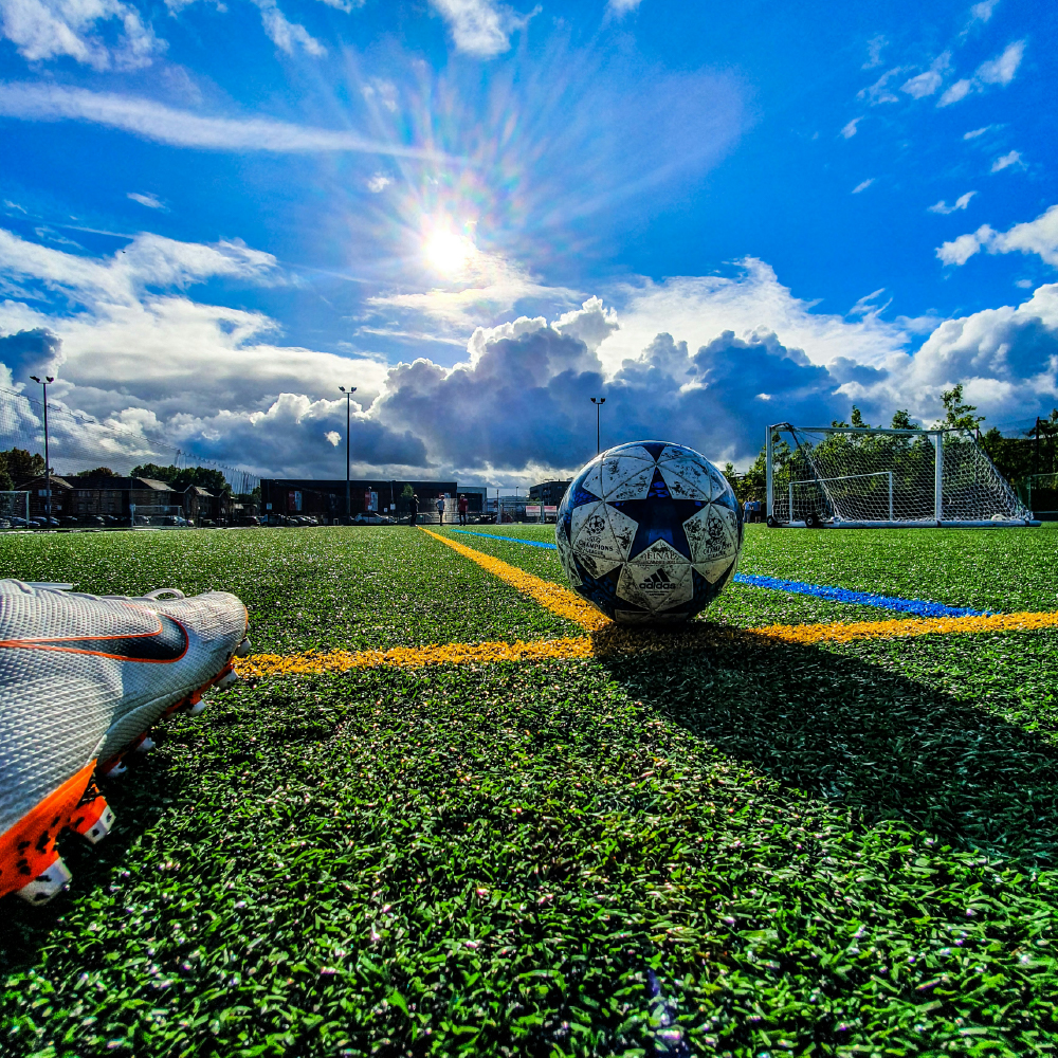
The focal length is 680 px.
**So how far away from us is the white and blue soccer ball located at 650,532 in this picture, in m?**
roughly 0.788 meters

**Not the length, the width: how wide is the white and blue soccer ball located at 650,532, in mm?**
roughly 220 millimeters

